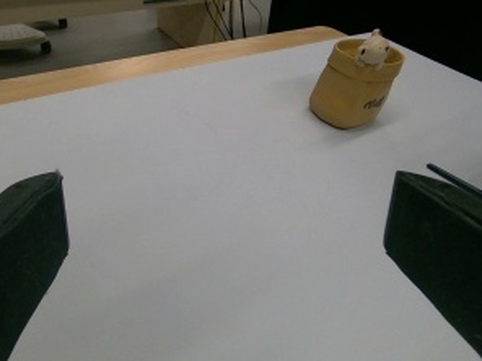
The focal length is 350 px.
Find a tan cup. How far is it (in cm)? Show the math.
Pixel: (347, 98)
Edge pixels: (325, 68), (387, 98)
Size in the image = √((387 − 325)² + (98 − 68)²) = 69 px
Actual size ≈ 7.3 cm
Distance = focal length × actual size / size in the image = 350 × 7.3 / 69 = 37.0 cm
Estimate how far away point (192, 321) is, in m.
0.219
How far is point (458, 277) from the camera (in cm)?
7.0
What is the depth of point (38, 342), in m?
0.203
